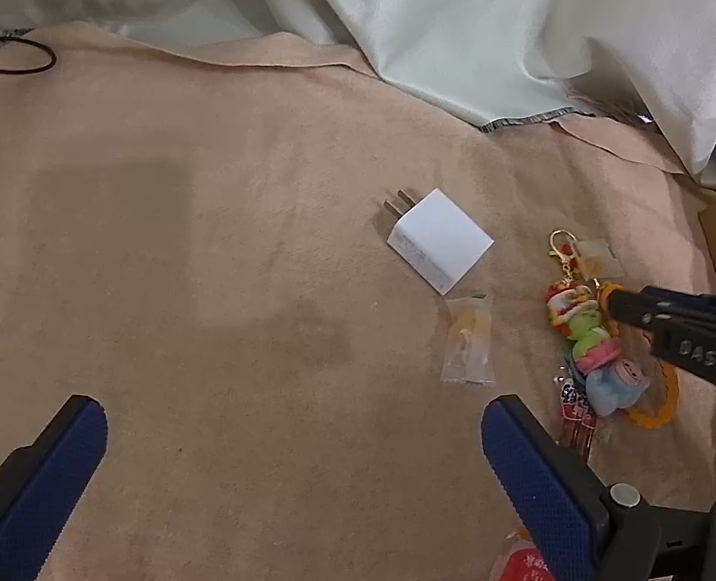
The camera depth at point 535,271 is 26.5 centimeters.
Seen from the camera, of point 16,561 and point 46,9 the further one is point 46,9.
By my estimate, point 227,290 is 22.4 centimeters from the camera.
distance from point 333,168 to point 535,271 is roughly 14.0 centimeters
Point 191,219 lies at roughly 23.5 centimeters from the camera.
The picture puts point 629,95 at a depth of 33.1 centimeters.
